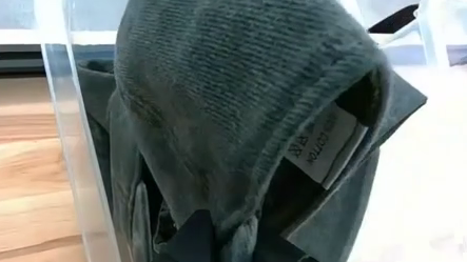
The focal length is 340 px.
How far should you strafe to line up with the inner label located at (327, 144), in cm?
right: 2.9
